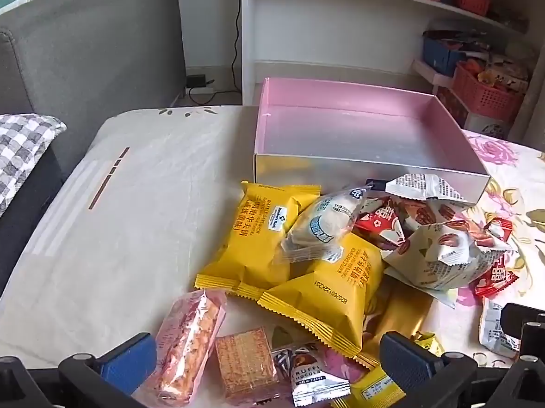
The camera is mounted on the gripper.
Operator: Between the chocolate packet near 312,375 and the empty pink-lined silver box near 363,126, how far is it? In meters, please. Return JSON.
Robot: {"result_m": 0.352}
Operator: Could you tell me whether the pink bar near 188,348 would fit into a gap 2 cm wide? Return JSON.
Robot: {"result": false}
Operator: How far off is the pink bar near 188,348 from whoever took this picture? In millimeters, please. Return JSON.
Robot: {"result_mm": 207}
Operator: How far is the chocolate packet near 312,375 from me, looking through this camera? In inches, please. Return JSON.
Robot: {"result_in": 8.0}
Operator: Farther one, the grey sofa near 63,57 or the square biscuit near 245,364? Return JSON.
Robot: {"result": "grey sofa"}
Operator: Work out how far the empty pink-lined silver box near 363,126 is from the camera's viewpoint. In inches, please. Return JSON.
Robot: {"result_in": 16.9}
